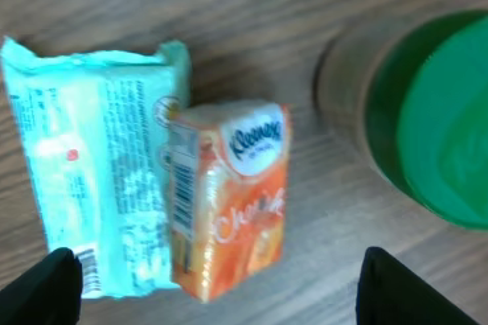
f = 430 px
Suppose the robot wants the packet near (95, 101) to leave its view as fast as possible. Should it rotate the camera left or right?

Right

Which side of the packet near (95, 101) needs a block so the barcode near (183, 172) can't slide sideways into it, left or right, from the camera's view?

Right

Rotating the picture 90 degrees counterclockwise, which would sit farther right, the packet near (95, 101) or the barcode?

The barcode

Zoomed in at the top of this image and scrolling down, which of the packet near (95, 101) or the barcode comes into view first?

The packet

